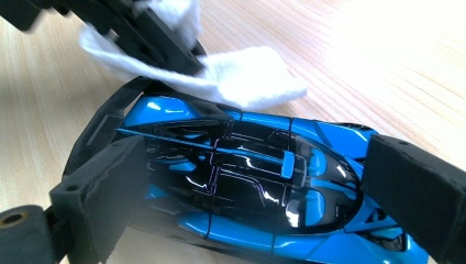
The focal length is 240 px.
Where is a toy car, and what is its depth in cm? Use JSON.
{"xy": [254, 173], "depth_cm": 8.5}
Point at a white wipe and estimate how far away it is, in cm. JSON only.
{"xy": [243, 79], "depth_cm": 13.6}
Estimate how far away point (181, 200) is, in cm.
8.7
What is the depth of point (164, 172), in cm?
8.6
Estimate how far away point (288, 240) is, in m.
0.085
